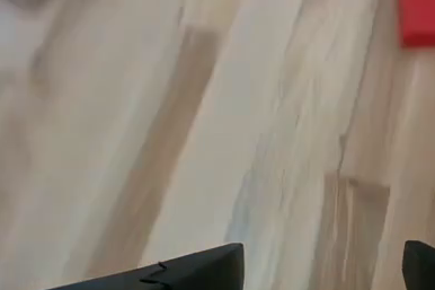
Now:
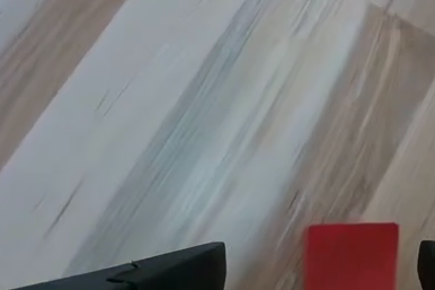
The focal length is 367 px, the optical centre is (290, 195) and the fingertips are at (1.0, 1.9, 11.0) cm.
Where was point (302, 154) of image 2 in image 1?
out of view
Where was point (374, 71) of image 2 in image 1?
[342, 222]
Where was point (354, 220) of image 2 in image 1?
out of view
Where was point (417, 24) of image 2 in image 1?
[362, 178]
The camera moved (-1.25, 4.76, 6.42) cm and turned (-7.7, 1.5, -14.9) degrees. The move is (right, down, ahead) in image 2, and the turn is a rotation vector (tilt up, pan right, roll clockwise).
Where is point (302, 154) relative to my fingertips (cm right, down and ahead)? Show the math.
Match in image 1: out of view, so can't triangulate
Depth ≈ 15.2 cm
Right of the camera = (x - centre x) * depth / focal length = (302 - 290) * 15.2 / 367 = 0.5 cm
Down from the camera = (y - centre y) * depth / focal length = (154 - 195) * 15.2 / 367 = -1.7 cm
From the fingertips = (right, down, depth) - fingertips = (0.5, -1.7, 15.2) - (1.0, 1.9, 11.0) = (-0.5, -3.6, 4.2) cm
Would closing now pinch that exact spot? no
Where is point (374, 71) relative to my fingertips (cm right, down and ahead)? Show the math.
Match in image 1: (342, 222)
Lens distortion: small
Corrected for the turn = (342, 222) rotated by (7.7, -1.5, 14.9) degrees = (330, 184)
Shift in y = 184 - 71 = 113 px
Pixels from centre = 184 - 195 = -11 px
Depth = (focal length * move down - pixels from centre * move ahead) / shift = (367 * 4.76 - (-11) * 6.42) / 113 = (1746.92 - (-70.62)) / 113 = 1817.54 / 113 = 16.1 cm
Right of the camera = (x - centre x) * depth / focal length = (374 - 290) * 16.1 / 367 = 3.7 cm
Down from the camera = (y - centre y) * depth / focal length = (71 - 195) * 16.1 / 367 = -5.4 cm
From the fingertips = (right, down, depth) - fingertips = (3.7, -5.4, 16.1) - (1.0, 1.9, 11.0) = (2.7, -7.3, 5.1) cm
Would closing now pinch that exact spot? no
